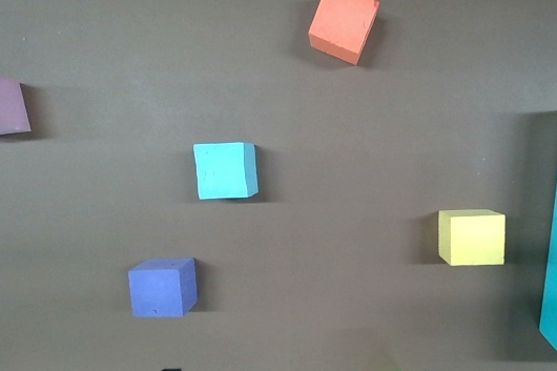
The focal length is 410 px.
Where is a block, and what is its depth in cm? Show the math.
Position in the image: (346, 13)
Edges: (316, 11), (369, 31)
Size in pixels = sqrt((369 - 316)^2 + (31 - 11)^2) = 57 px
True size: about 6.1 cm
Depth = focal length * true size / size in pixels = 410 * 6.1 / 57 = 43.9 cm
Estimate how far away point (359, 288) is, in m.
0.55
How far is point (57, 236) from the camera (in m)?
0.54
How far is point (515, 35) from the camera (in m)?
0.49
